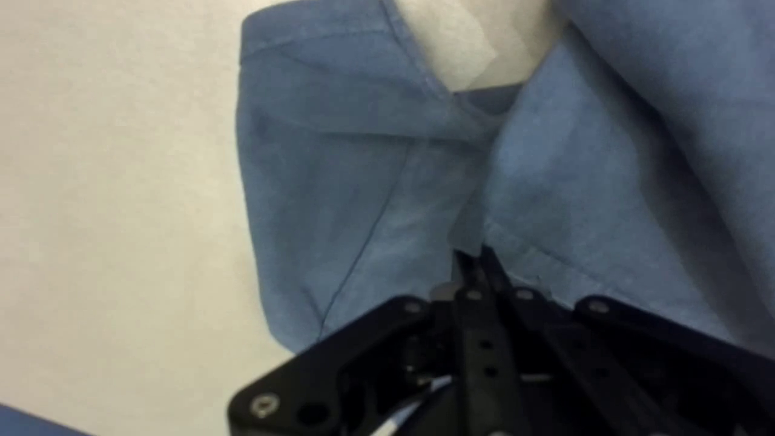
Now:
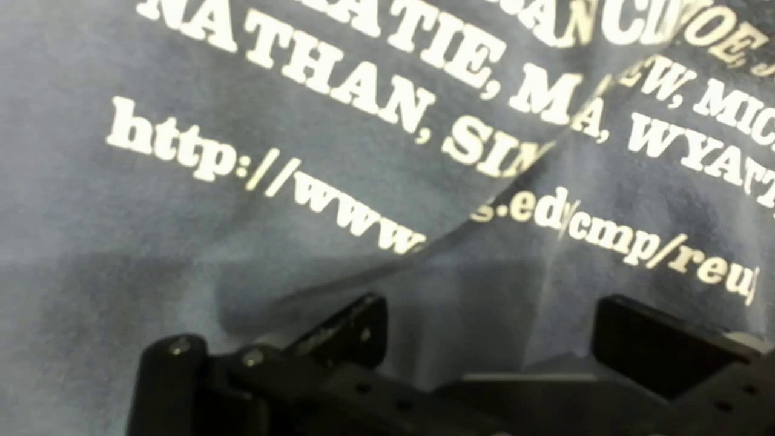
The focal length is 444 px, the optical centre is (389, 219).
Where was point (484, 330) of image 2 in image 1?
out of view
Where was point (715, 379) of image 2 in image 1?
on the gripper
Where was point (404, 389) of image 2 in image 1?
on the gripper
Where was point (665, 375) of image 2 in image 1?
on the gripper
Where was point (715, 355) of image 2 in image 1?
on the gripper
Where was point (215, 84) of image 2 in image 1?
out of view
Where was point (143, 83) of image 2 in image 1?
out of view
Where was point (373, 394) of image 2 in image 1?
on the gripper
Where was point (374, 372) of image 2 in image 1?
on the gripper
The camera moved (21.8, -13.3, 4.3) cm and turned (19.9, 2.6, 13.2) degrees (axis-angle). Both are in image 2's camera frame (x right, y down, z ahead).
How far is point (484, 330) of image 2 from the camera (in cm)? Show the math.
Match in image 1: out of view, so can't triangulate
Depth by eye ≈ 14.5 cm
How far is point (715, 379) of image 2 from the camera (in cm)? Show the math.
Match in image 1: it moves with the camera, so can't triangulate
Depth by eye ≈ 8.7 cm
